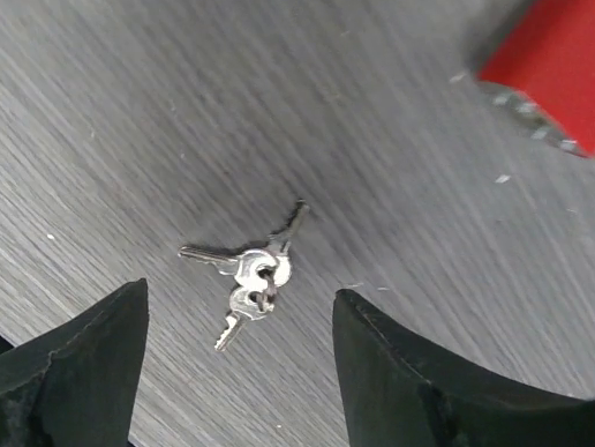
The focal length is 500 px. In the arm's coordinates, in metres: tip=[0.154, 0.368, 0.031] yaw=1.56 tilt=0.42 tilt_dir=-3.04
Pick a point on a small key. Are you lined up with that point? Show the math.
Small key: pixel (243, 299)
Where the gripper would land: (238, 266)
Error right in the picture ≈ 0.002 m
Error up in the picture ≈ -0.013 m
Picture right, in the arm's axes = (cos(yaw), sin(yaw)) = (cos(1.56), sin(1.56)) = (0.011, 1.000)
Picture up, in the arm's axes = (-sin(yaw), cos(yaw)) = (-1.000, 0.011)
Move = error right × picture right + error up × picture up = 0.002 × (0.011, 1.000) + (-0.013) × (-1.000, 0.011) = (0.013, 0.002) m
New position = tip + move = (0.154, 0.368) + (0.013, 0.002) = (0.167, 0.370) m
Distance to move = √(0.013² + 0.002²) = 0.013 m
Lined up (within 0.02 m)? 0.013 < 0.02, so yes
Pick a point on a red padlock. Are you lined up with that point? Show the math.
Red padlock: pixel (589, 51)
Where the gripper would land: (238, 266)
Error right in the picture ≈ 0.079 m
Error up in the picture ≈ 0.071 m
Picture right, in the arm's axes = (cos(yaw), sin(yaw)) = (cos(1.56), sin(1.56)) = (0.011, 1.000)
Picture up, in the arm's axes = (-sin(yaw), cos(yaw)) = (-1.000, 0.011)
Move = error right × picture right + error up × picture up = 0.079 × (0.011, 1.000) + 0.071 × (-1.000, 0.011) = (-0.070, 0.080) m
New position = tip + move = (0.154, 0.368) + (-0.070, 0.080) = (0.084, 0.448) m
Distance to move = √((-0.070)² + 0.080²) = 0.106 m
Lined up (within 0.02 m)? 0.106 ≥ 0.02, so no
